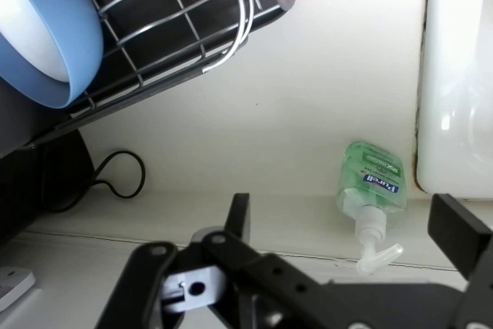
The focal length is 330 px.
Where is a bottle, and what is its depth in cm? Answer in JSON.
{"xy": [371, 184], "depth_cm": 32.6}
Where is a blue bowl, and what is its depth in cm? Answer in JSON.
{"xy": [69, 16], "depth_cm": 27.6}
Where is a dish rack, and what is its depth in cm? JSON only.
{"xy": [166, 47], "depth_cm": 34.9}
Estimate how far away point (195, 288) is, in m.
0.11
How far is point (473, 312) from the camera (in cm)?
7.4
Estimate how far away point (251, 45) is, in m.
0.37
